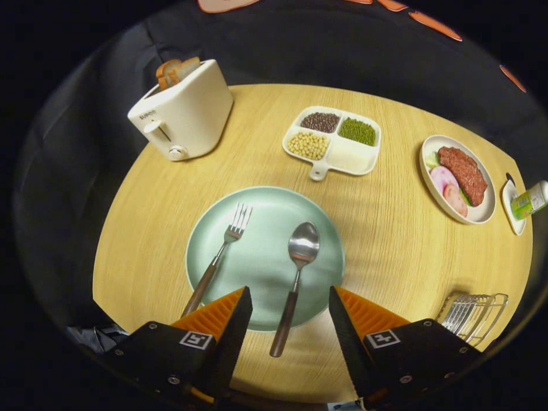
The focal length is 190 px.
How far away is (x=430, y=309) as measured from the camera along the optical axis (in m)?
0.175

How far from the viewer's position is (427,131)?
31.2cm

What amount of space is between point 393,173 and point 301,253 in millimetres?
224

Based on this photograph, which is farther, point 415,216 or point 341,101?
point 341,101

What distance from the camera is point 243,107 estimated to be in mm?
411

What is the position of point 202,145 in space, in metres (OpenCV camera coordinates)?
(-0.129, -0.124, 0.311)

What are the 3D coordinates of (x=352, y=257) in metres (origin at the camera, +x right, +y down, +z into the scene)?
(0.108, 0.082, 0.241)

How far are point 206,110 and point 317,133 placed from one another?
20.4 cm

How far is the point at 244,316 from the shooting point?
114 millimetres

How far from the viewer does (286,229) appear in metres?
0.262

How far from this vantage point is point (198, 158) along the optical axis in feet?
1.170

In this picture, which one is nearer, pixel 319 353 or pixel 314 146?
pixel 319 353

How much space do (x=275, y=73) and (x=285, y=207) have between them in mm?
626

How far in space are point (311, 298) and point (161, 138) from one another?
1.167ft

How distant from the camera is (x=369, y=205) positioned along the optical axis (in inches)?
10.51

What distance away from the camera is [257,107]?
401 mm

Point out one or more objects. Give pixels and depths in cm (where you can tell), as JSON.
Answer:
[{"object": "holder", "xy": [474, 315]}, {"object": "fork", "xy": [219, 258], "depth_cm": 24.0}, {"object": "tabletop", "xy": [391, 240], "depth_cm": 23.8}, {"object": "plate", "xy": [262, 199], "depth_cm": 27.3}]

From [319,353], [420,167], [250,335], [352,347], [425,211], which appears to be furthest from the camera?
[420,167]
